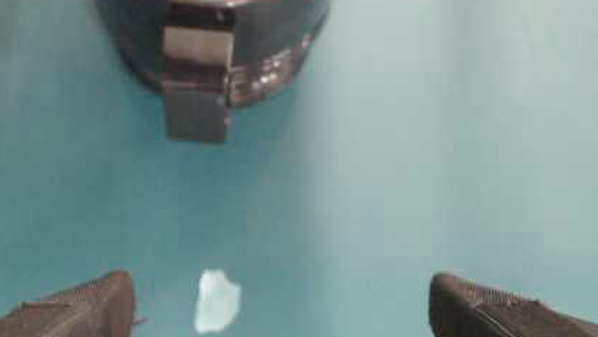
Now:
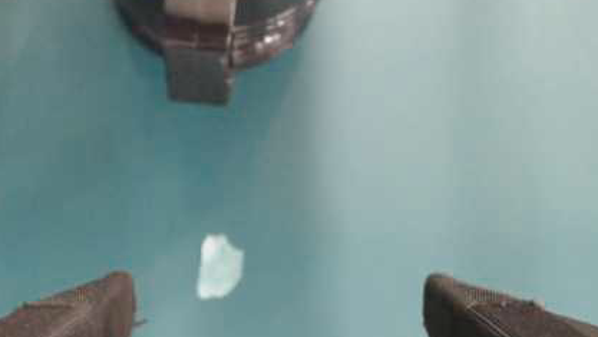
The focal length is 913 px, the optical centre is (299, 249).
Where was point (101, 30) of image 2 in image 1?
[101, 70]
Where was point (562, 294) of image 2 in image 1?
hidden
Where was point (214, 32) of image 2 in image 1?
[212, 73]
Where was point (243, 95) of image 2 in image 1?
[240, 133]
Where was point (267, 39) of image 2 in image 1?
[263, 79]
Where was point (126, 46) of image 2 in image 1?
[126, 85]
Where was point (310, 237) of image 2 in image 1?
[305, 271]
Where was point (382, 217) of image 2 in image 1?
[375, 252]
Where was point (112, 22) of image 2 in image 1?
[112, 62]
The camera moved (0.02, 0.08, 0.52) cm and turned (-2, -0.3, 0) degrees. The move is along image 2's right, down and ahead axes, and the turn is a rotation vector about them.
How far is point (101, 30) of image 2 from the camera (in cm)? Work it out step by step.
In image 1: (101, 70)
Lens distortion: small
Without the rotation = (101, 70) rotated by (2, 0.3, 0) degrees = (105, 37)
Disparity in y = 37 - 30 = 7 px, too small to triangulate
Depth ~ 26.7 cm
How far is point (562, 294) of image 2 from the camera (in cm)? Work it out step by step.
In image 1: hidden, so can't triangulate
Depth ~ 25.7 cm
